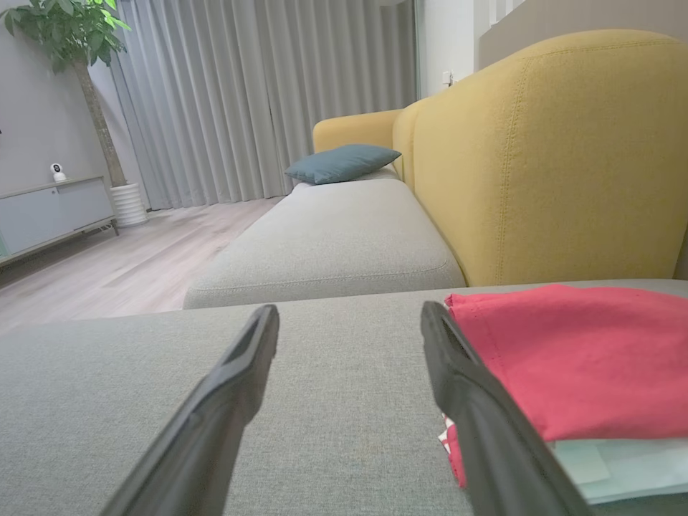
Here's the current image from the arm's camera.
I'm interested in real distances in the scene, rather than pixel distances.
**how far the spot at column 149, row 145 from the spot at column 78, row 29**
roughly 1.22 meters

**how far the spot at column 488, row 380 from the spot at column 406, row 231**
roughly 0.74 meters

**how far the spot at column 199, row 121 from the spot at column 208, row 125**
roughly 0.10 meters

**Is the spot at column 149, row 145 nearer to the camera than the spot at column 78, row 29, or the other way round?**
the spot at column 78, row 29

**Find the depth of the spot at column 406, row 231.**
roughly 0.80 meters

